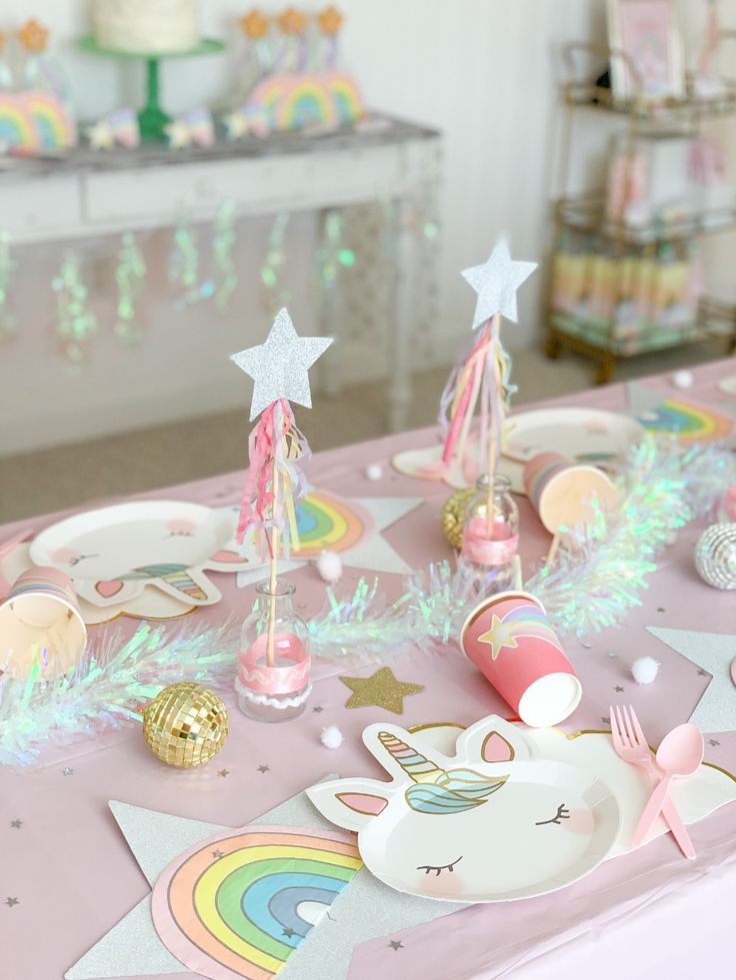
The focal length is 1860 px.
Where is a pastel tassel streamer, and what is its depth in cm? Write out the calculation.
Position in the image: (268, 467)
Edges: (262, 558), (282, 399)
Span in the image = sqrt((282 - 262)^2 + (558 - 399)^2) = 160 px
Real span ≈ 13.0 cm
Depth = focal length * real span / span in the image = 1860 * 13.0 / 160 = 151.1 cm
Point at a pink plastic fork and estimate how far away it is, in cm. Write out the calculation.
Position in the image: (642, 758)
Edges: (612, 706), (694, 858)
Span in the image = sqrt((694 - 612)^2 + (858 - 706)^2) = 173 px
Real span ≈ 14.0 cm
Depth = focal length * real span / span in the image = 1860 * 14.0 / 173 = 150.5 cm
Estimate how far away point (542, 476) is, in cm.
186.6
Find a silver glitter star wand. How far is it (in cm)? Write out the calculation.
Position in the image: (275, 444)
Edges: (269, 665), (284, 309)
Span in the image = sqrt((284 - 269)^2 + (665 - 309)^2) = 356 px
Real span ≈ 28.5 cm
Depth = focal length * real span / span in the image = 1860 * 28.5 / 356 = 148.9 cm
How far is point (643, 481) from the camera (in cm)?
191.7
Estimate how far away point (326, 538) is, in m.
1.828
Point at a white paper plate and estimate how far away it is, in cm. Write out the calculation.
Position in the image: (509, 838)
Edges: (377, 874), (619, 808)
Span in the image = sqrt((619 - 377)^2 + (874 - 808)^2) = 251 px
Real span ≈ 19.2 cm
Depth = focal length * real span / span in the image = 1860 * 19.2 / 251 = 142.3 cm
